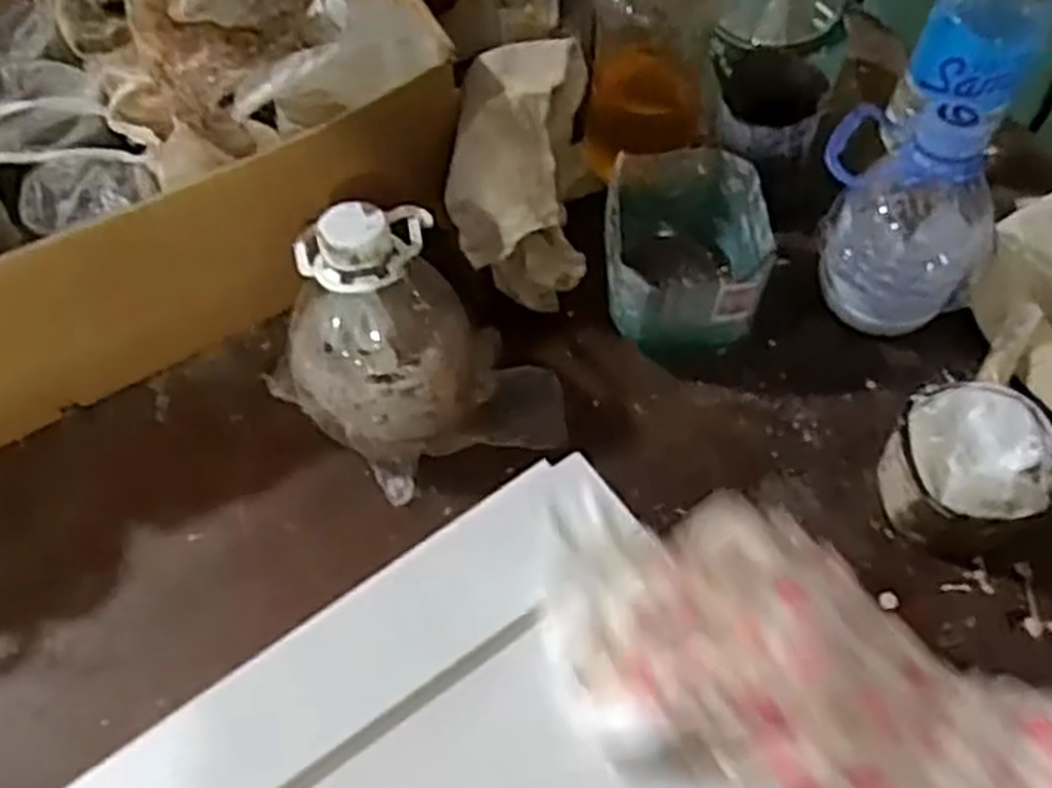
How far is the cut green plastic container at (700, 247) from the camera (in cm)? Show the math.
Edges: (697, 147), (697, 347)
True size ≈ 10.8 cm
Apparent size = 347 − 147 = 200 px
Focal length ≈ 940 px
Distance from the camera = focal length × true size / apparent size = 940 × 10.8 / 200 = 50.8 cm
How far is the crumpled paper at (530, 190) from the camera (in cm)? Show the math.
Edges: (573, 38), (528, 308)
True size ≈ 14.9 cm
Apparent size = √((573 − 528)² + (308 − 38)²) = 274 px
Distance from the camera = focal length × true size / apparent size = 940 × 14.9 / 274 = 51.1 cm
